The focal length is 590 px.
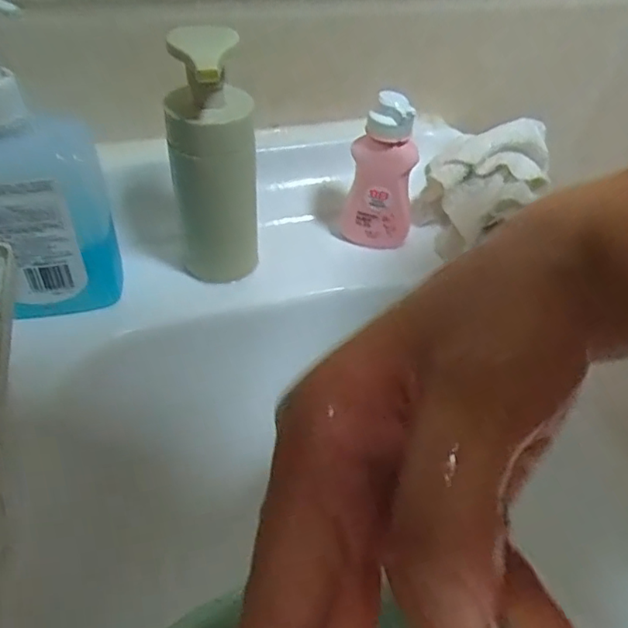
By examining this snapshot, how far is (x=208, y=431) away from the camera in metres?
0.40

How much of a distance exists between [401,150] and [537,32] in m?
0.17

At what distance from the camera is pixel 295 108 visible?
456 millimetres

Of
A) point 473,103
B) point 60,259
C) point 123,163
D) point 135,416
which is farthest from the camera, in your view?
point 473,103

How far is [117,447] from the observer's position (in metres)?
0.38

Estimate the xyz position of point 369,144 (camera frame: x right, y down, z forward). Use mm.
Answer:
(37, -113, 393)

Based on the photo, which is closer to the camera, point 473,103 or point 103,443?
point 103,443

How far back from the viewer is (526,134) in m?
0.45

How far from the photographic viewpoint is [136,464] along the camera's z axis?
1.247 feet

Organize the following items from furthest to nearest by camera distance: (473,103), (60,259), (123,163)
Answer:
1. (473,103)
2. (123,163)
3. (60,259)

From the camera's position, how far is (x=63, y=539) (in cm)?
35.5

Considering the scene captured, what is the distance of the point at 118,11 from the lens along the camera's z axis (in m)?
0.38

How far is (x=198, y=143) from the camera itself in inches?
12.98

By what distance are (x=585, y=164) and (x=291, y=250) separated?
11.95 inches

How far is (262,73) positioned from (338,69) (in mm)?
59

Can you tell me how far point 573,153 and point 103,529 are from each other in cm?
49.1

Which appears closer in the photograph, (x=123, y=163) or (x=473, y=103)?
(x=123, y=163)

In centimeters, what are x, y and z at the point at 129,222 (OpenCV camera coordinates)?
(-13.8, -6.8, 43.9)

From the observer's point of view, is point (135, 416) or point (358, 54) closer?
point (135, 416)

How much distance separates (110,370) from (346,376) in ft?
0.84

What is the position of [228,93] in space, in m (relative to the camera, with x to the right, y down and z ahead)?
(-0.049, -0.126, 0.336)

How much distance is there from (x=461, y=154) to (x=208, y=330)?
0.741 feet

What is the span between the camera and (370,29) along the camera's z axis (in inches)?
16.64
